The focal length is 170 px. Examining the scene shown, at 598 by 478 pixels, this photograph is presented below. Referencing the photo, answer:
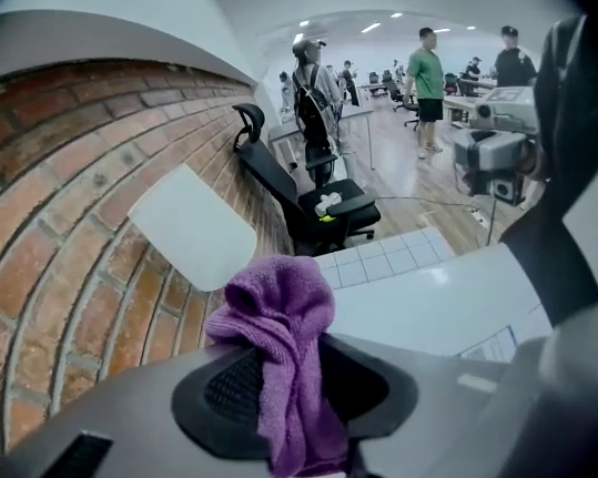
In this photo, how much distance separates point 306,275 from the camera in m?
0.10

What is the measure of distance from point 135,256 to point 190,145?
40.0 cm

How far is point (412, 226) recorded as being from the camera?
4.354 ft

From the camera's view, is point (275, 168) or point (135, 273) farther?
point (275, 168)

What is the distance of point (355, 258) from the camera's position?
45.1 centimetres

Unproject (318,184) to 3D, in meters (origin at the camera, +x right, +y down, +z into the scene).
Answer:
(0.160, -0.433, 1.306)

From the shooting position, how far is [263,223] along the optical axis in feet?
2.93

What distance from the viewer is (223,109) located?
0.77m

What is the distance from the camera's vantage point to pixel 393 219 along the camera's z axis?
1441 millimetres

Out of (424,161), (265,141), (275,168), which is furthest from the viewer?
(424,161)

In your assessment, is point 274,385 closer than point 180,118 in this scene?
Yes

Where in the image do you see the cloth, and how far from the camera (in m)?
(289, 357), 0.084 m

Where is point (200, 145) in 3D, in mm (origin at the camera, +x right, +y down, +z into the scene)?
(-334, -329, 487)

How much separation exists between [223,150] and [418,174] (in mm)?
2173

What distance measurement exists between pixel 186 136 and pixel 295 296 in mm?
596

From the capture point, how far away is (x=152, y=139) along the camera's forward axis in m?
0.29

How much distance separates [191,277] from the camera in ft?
0.78

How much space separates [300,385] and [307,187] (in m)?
2.20
